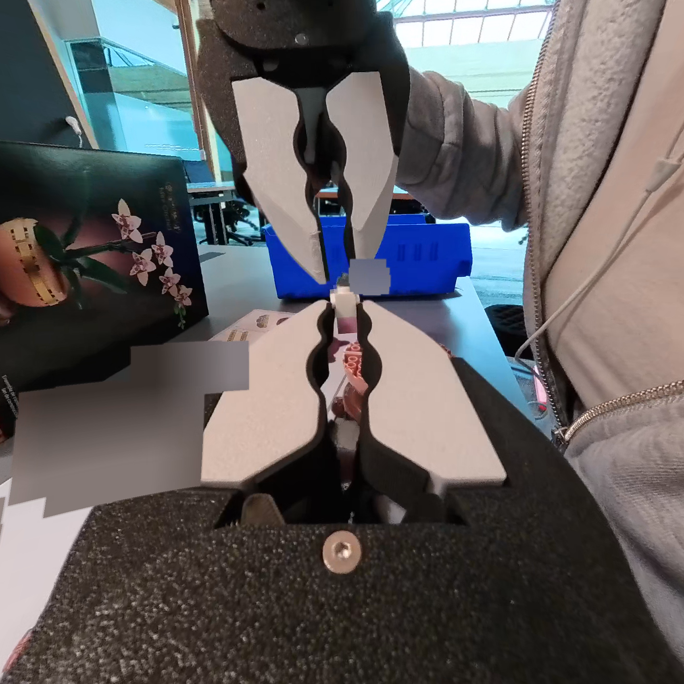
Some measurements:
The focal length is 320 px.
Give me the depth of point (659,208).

Roughly 12.5 cm.

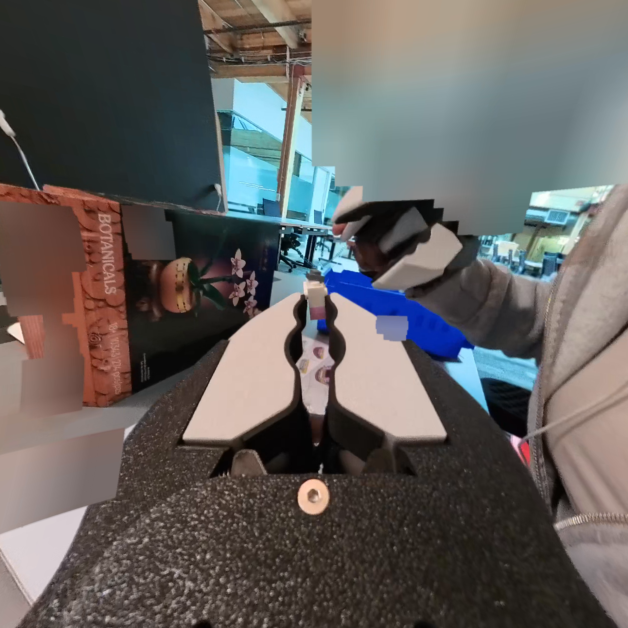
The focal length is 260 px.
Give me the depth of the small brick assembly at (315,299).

Roughly 12.7 cm.

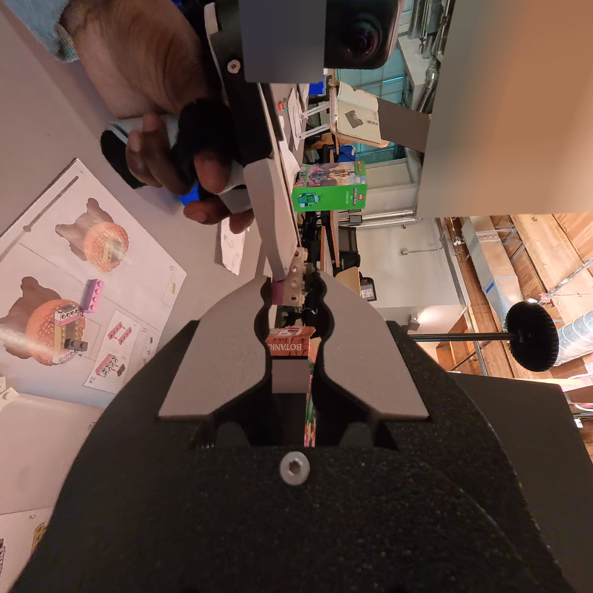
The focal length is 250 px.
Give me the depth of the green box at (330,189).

Roughly 84.5 cm.

